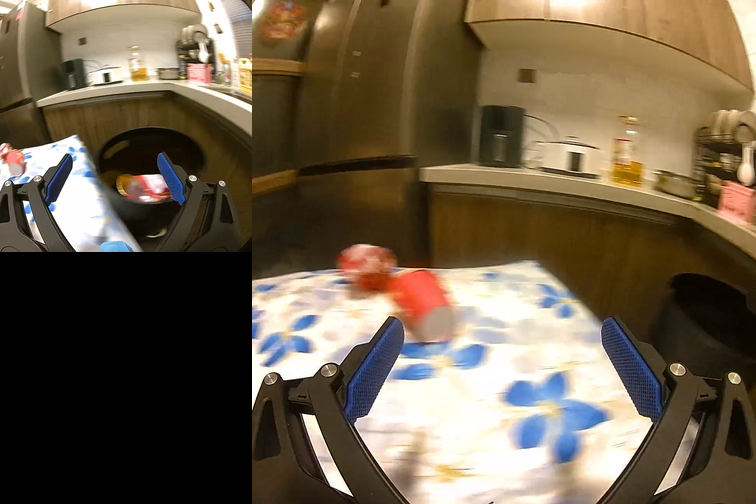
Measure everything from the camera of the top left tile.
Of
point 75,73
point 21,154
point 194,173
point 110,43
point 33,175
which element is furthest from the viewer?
point 110,43

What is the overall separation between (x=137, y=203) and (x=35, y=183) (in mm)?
119

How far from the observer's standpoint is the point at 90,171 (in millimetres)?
305

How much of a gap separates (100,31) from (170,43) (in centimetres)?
79.2

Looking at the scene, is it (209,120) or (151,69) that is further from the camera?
(151,69)

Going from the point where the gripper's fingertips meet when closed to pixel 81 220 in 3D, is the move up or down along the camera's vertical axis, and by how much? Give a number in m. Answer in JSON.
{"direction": "down", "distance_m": 0.145}

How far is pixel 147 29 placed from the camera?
3.165ft

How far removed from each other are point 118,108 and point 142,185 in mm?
580

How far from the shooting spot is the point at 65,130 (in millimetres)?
834

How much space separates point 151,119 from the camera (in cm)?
79.5

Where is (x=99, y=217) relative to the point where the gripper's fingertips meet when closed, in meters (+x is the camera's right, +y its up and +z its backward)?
(-0.033, -0.140, -0.040)

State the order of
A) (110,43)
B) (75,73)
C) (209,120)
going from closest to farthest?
(209,120) < (75,73) < (110,43)

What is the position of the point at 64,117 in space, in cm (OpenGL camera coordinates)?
(-45.6, 6.3, -79.0)

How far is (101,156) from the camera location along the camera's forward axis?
0.804ft

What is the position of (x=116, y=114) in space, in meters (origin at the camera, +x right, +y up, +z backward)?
(-0.065, 0.073, -0.783)

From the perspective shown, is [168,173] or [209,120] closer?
[168,173]

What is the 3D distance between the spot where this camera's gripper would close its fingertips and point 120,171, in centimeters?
22.2

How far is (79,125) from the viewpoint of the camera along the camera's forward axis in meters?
0.815

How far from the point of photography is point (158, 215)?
140mm

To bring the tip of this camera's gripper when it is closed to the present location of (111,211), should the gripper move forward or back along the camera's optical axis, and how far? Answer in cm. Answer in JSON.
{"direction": "forward", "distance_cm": 6.0}

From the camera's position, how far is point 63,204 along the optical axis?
0.183 metres

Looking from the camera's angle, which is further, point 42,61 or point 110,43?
point 110,43

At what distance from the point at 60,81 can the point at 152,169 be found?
4.018 feet

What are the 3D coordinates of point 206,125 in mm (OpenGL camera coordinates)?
(317, 0, -388)

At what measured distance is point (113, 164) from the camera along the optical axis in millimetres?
301

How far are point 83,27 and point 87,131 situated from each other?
1.178 meters

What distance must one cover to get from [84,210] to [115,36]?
1.400 m
